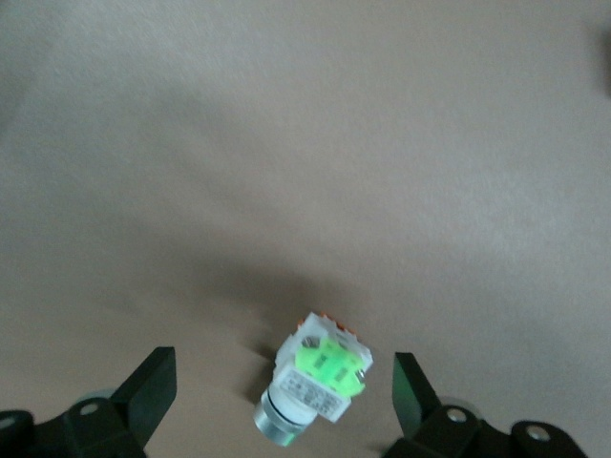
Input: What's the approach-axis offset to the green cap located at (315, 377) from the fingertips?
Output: Around 0.5 centimeters to go.
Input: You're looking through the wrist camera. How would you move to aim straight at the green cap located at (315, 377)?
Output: Roughly 1.4 centimeters to the right and 0.5 centimeters down.
